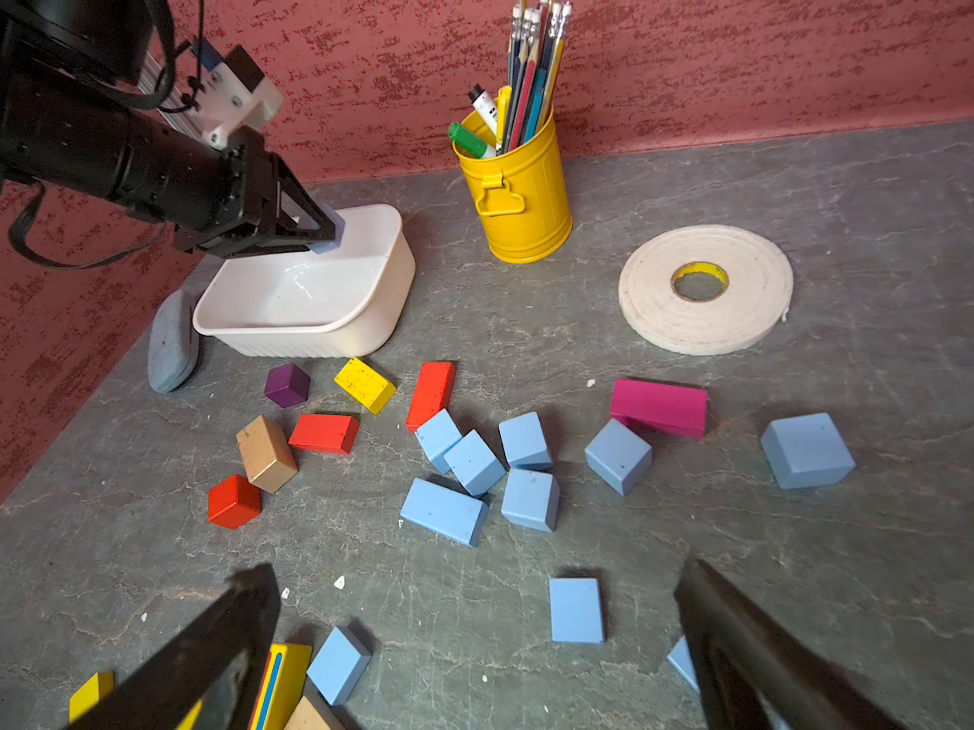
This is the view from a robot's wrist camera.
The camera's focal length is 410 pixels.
Query: How much reach is still needed along the approach axis to get level with the white tub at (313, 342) in m? No need to be exact. Reply in plain English.
Result: The approach depth from the fingertips to the white tub is about 0.30 m.
Query: Find which of the loose blue blocks and the magenta block at (657, 408) is closer to the robot's fingertips. Reply in plain English.
Result: Between the loose blue blocks and the magenta block at (657, 408), the closer to the fingers is the loose blue blocks.
Query: Would moving the gripper 0.1 m in its pointing direction leave it still before the red block at (430, 392)? Answer yes or no.
Result: Yes
Query: Need the left-right offset of the white tub wrt the fingertips. (in m) No need to be exact. Reply in plain English.
Result: To be in line with the white tub, the fingertips should slide 0.16 m left.
Query: For the red block at (430, 392), what's the left/right correction for the gripper in m? No need to be exact. Reply in plain English.
Result: Centering the tool tip on the red block at (430, 392) calls for a sideways translation of 0.04 m left.
